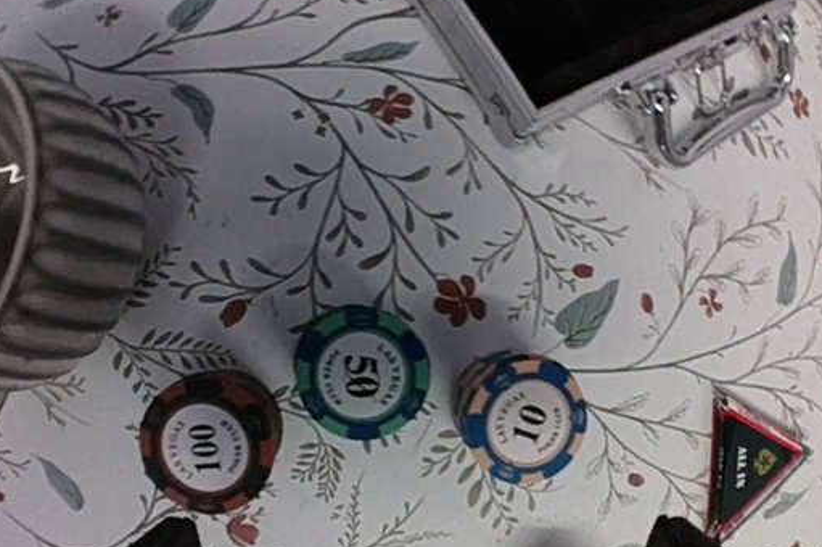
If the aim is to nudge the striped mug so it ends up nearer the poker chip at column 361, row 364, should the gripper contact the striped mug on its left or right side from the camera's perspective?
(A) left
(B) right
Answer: A
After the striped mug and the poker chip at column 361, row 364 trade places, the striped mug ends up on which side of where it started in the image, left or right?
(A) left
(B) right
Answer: B
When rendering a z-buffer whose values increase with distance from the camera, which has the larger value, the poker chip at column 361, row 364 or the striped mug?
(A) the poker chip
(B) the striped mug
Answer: A
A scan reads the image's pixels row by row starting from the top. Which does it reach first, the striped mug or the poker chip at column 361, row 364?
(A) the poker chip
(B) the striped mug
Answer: B
